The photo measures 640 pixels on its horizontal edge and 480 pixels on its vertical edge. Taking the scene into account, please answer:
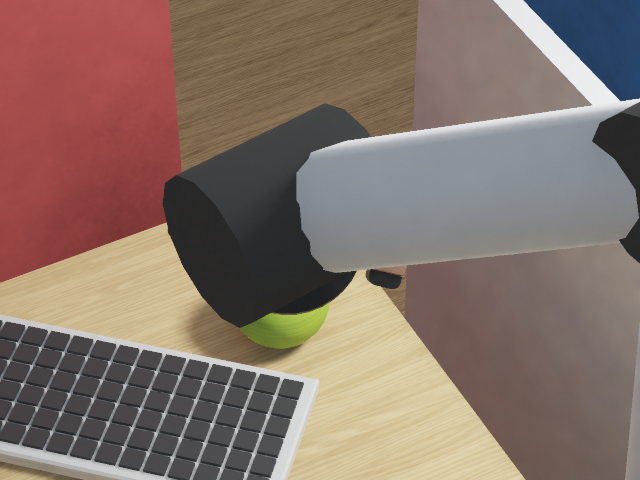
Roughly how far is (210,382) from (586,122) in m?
0.786

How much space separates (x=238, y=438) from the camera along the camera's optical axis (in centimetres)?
139.4

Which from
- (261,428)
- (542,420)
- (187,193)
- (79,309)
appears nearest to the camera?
(187,193)

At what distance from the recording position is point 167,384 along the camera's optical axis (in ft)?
4.695

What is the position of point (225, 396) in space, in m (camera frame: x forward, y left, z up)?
(1.423, 0.072, -0.119)

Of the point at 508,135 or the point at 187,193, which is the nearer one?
the point at 508,135

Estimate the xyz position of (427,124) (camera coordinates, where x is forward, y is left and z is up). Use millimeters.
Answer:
(1637, -94, 101)

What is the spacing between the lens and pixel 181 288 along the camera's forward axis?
1.524 metres

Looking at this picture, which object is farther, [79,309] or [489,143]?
[79,309]

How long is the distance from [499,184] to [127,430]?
75.3 cm

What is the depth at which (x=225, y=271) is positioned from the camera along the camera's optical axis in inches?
29.51

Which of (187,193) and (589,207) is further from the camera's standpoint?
(187,193)

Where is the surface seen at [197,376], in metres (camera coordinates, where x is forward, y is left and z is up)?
(1.437, 0.094, -0.105)

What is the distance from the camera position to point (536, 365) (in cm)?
160.2

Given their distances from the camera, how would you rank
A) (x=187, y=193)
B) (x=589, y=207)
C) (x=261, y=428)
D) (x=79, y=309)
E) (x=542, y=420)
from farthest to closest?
(x=542, y=420) > (x=79, y=309) > (x=261, y=428) > (x=187, y=193) > (x=589, y=207)

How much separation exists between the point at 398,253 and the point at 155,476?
0.682m

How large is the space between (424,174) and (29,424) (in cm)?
76.0

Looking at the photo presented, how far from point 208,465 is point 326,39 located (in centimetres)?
166.8

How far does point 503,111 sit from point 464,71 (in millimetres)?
60

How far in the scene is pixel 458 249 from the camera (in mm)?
719

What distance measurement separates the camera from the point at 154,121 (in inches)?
75.44

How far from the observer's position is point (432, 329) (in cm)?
179.2

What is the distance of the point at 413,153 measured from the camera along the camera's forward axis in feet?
2.358
